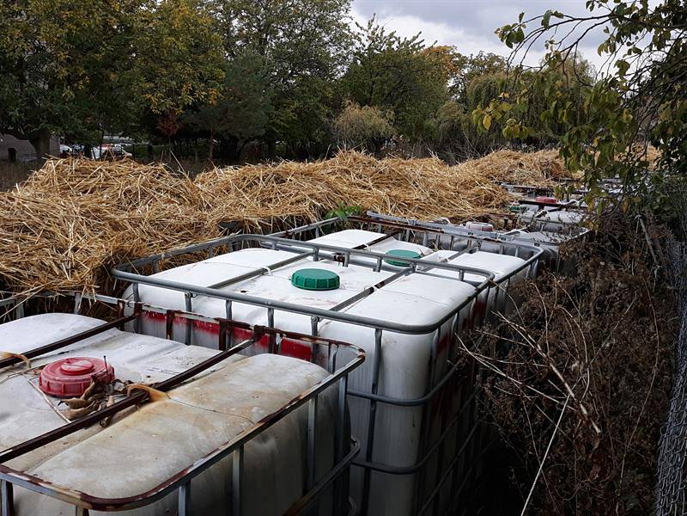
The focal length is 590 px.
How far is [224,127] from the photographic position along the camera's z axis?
25.7 m

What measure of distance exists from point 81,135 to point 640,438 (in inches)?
793

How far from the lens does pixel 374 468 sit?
2898 mm

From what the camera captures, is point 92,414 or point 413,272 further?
point 413,272

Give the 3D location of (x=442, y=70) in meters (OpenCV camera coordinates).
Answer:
(7.41, -13.95, 44.06)

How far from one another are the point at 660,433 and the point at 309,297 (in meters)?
1.90

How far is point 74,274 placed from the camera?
357 centimetres

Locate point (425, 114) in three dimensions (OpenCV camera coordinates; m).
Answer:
(5.12, -8.93, 36.84)

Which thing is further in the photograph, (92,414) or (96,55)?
(96,55)

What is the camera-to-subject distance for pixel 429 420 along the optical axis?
301cm

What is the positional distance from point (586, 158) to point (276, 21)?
103 feet

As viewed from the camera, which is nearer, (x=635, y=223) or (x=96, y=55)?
(x=635, y=223)

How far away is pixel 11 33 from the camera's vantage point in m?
16.2

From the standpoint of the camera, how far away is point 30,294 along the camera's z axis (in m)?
3.40

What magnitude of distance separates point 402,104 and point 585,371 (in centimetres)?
3570

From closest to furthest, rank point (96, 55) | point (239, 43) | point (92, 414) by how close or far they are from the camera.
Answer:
point (92, 414), point (96, 55), point (239, 43)

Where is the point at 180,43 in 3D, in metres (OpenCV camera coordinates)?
(-5.71, -7.51, 20.69)

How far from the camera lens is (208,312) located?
10.6 ft

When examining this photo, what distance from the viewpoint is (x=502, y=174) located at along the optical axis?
39.9ft

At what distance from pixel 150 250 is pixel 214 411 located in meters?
2.50

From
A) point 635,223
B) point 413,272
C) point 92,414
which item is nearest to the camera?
point 92,414

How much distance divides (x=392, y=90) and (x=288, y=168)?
100ft

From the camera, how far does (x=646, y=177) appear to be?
23.2ft
